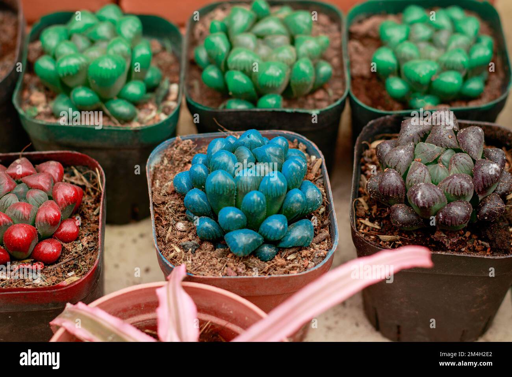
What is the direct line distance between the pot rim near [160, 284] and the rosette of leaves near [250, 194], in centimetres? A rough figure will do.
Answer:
About 5 centimetres.
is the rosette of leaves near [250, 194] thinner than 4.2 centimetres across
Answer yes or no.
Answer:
No.
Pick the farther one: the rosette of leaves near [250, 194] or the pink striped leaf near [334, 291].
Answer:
The rosette of leaves.
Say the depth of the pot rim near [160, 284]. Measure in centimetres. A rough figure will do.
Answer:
About 32 centimetres.
